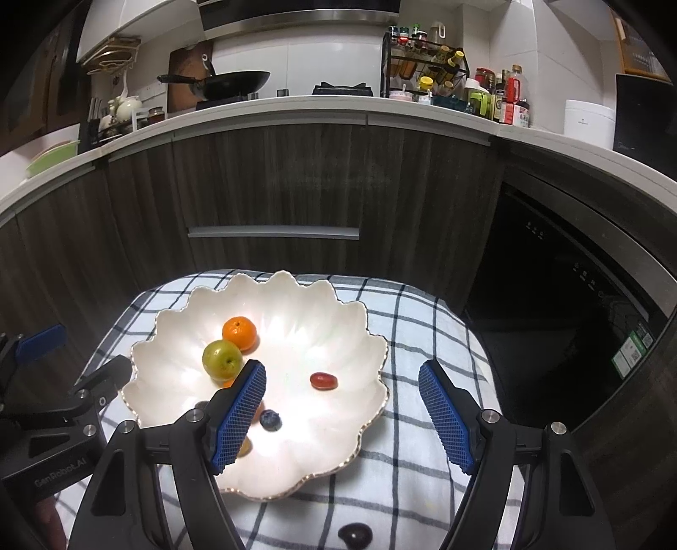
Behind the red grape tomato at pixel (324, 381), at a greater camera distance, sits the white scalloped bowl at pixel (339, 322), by four centimetres.
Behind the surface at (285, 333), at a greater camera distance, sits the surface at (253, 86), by thirty-six centimetres.
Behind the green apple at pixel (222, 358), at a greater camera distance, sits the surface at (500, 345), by thirty-seven centimetres.
